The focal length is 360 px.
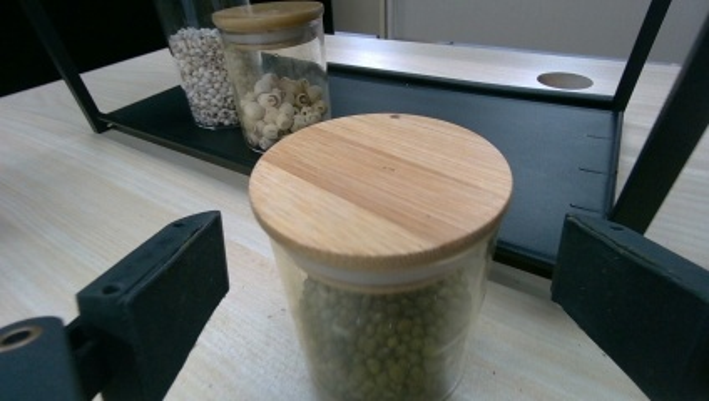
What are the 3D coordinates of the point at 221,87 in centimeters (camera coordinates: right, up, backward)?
(-10.7, 9.1, -29.4)

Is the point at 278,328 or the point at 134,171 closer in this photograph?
the point at 278,328

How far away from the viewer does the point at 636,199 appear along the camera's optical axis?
0.495 ft

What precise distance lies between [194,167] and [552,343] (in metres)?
0.257

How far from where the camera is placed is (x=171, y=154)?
30.2 cm

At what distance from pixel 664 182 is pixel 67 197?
1.151 feet

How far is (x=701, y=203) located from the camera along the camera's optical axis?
0.686ft

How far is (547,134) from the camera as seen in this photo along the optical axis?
0.908ft

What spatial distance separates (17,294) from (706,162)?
0.421m

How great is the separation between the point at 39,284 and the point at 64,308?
3.0 centimetres

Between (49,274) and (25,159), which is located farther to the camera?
(25,159)

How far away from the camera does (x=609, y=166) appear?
0.791 ft

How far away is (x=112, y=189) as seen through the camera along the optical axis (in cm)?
26.5

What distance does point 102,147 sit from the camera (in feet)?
1.053

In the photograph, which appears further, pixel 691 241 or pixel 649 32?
pixel 649 32

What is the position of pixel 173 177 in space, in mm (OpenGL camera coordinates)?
(-135, 17, -271)

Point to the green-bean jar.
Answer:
(383, 251)

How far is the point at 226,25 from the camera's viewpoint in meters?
0.232
